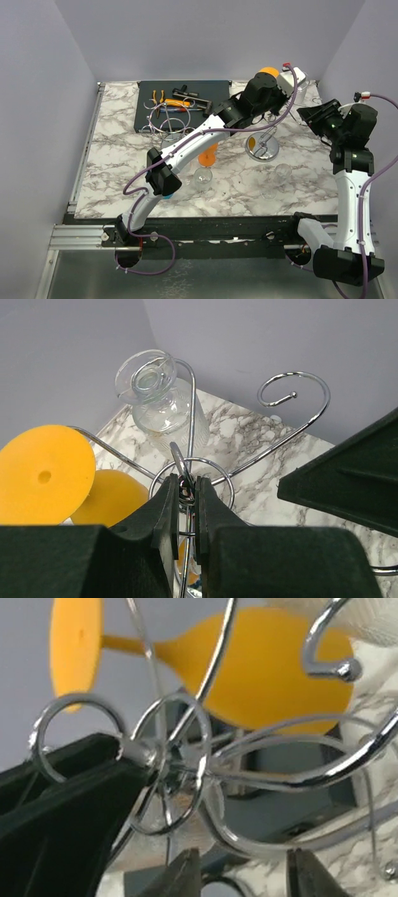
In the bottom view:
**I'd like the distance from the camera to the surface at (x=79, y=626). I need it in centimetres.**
Estimated at 28.4 centimetres.

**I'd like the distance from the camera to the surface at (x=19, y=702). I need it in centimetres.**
Estimated at 88.7 centimetres.

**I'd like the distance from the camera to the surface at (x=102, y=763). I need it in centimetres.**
Estimated at 18.3 centimetres.

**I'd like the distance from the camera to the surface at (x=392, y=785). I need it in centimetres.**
Estimated at 47.5 centimetres.

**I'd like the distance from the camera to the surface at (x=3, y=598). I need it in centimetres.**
Estimated at 69.3 centimetres.

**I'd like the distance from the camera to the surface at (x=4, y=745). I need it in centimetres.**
Estimated at 99.7 centimetres.

